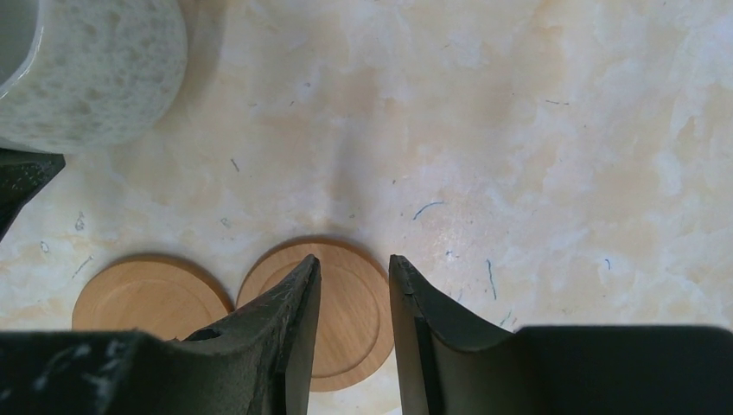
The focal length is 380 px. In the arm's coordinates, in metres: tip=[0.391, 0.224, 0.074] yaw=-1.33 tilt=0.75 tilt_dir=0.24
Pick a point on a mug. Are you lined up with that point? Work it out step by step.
Mug: pixel (92, 52)
Where the gripper would land if lowered vertically: (358, 235)
Offset right in the image ~ -0.083 m
Offset up in the image ~ 0.073 m
Image right, in the arm's axes = (cos(yaw), sin(yaw)) = (cos(-1.33), sin(-1.33)) = (0.238, -0.971)
Image up, in the arm's axes = (-sin(yaw), cos(yaw)) = (0.971, 0.238)
Move = offset right * image right + offset up * image up = -0.083 * (0.238, -0.971) + 0.073 * (0.971, 0.238) = (0.051, 0.098) m
Target = tip + move = (0.391, 0.224) + (0.051, 0.098) = (0.442, 0.322) m
Distance to move = sqrt(0.051**2 + 0.098**2) = 0.110 m
Lined up (within 0.02 m)? 0.110 >= 0.02, so no
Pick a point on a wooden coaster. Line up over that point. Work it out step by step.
Wooden coaster: pixel (154, 294)
Where the gripper would land if lowered vertically: (358, 235)
Offset right in the image ~ -0.111 m
Offset up in the image ~ -0.032 m
Image right, in the arm's axes = (cos(yaw), sin(yaw)) = (cos(-1.33), sin(-1.33)) = (0.238, -0.971)
Image up, in the arm's axes = (-sin(yaw), cos(yaw)) = (0.971, 0.238)
Move = offset right * image right + offset up * image up = -0.111 * (0.238, -0.971) + (-0.032) * (0.971, 0.238) = (-0.057, 0.100) m
Target = tip + move = (0.391, 0.224) + (-0.057, 0.100) = (0.334, 0.324) m
Distance to move = sqrt((-0.057)**2 + 0.100**2) = 0.115 m
Lined up before moving (within 0.02 m)? 0.115 >= 0.02, so no
